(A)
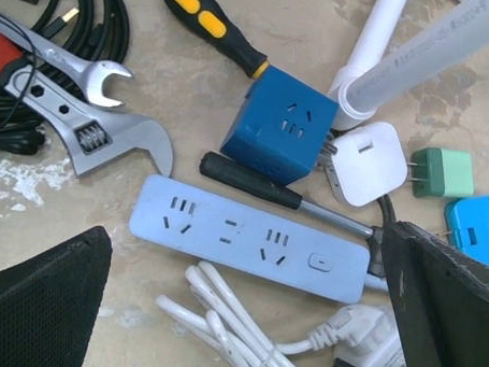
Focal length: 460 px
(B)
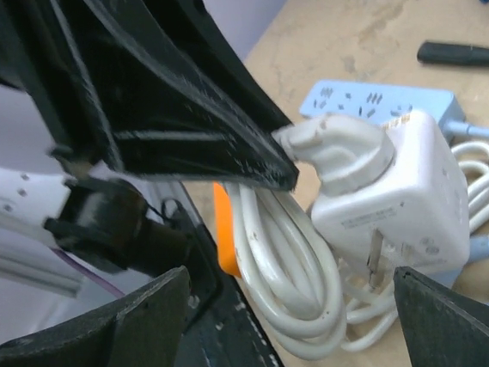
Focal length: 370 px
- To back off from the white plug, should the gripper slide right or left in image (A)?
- Left
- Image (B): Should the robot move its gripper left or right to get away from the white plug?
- Left
